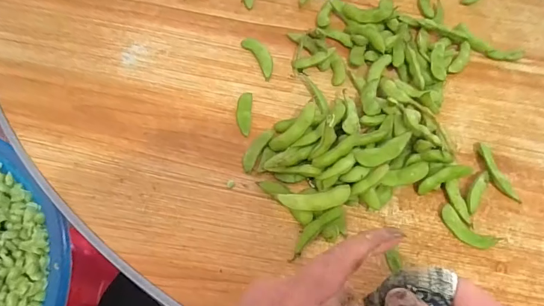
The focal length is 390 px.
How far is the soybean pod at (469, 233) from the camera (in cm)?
30.5
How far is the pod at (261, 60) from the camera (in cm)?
38.2
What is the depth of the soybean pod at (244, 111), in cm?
34.6
